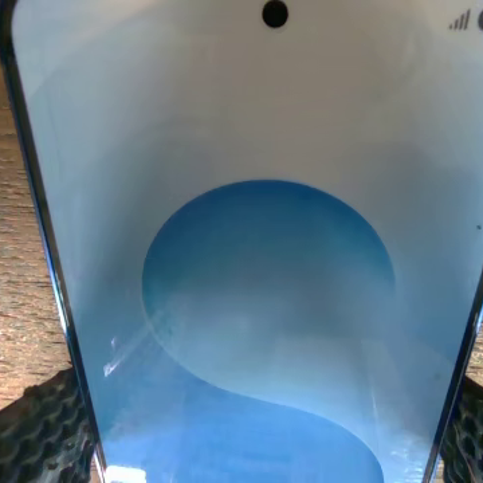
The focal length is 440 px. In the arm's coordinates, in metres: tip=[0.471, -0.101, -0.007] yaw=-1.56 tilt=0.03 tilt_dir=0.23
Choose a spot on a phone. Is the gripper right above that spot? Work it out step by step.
Phone: pixel (277, 142)
Going straight down, the gripper lands at: (271, 396)
Error right in the picture ≈ 0.001 m
Error up in the picture ≈ 0.057 m
Picture right, in the arm's axes = (cos(yaw), sin(yaw)) = (cos(-1.56), sin(-1.56)) = (0.011, -1.000)
Picture up, in the arm's axes = (-sin(yaw), cos(yaw)) = (1.000, 0.011)
Move = error right × picture right + error up × picture up = 0.001 × (0.011, -1.000) + 0.057 × (1.000, 0.011) = (0.057, 0.000) m
New position = tip + move = (0.471, -0.101) + (0.057, 0.000) = (0.528, -0.101) m
Distance to move = √(0.057² + 0.000²) = 0.057 m
Lined up (within 0.02 m)? 0.057 ≥ 0.02, so no
